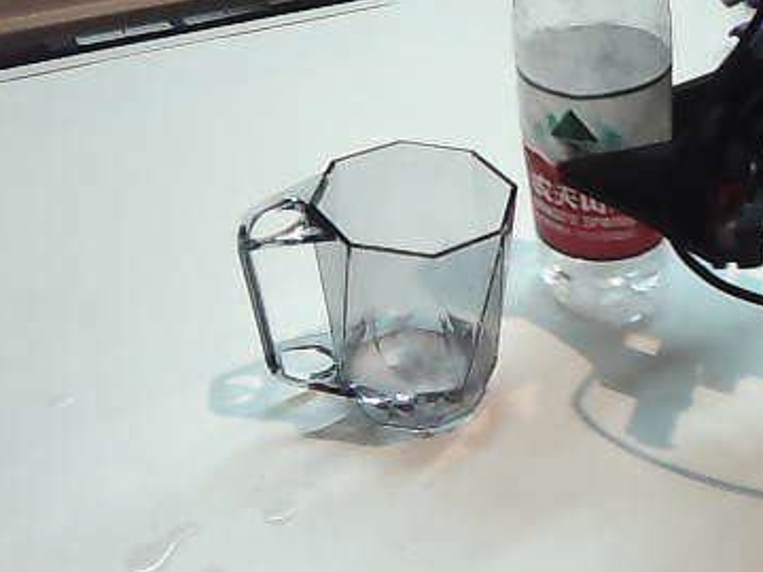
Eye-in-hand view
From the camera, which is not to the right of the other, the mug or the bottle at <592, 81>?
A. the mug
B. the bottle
A
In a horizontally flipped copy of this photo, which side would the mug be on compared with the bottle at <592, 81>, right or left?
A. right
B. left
A
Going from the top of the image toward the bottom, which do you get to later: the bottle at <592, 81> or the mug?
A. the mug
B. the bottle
A
